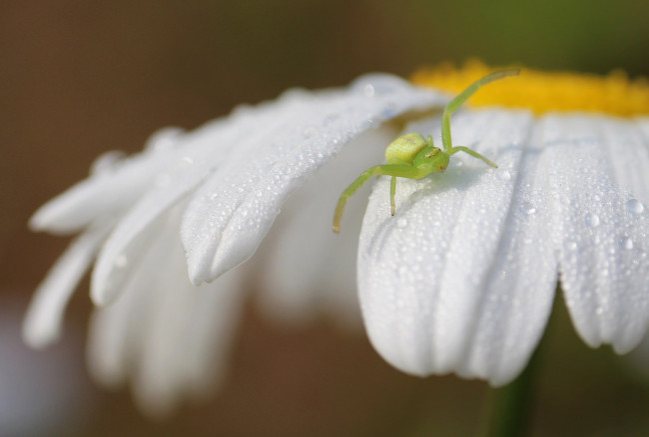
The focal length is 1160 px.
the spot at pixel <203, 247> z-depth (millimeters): 63
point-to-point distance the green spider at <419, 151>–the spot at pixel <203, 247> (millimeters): 14
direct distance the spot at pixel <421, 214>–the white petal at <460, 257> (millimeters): 5
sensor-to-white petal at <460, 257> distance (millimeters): 61
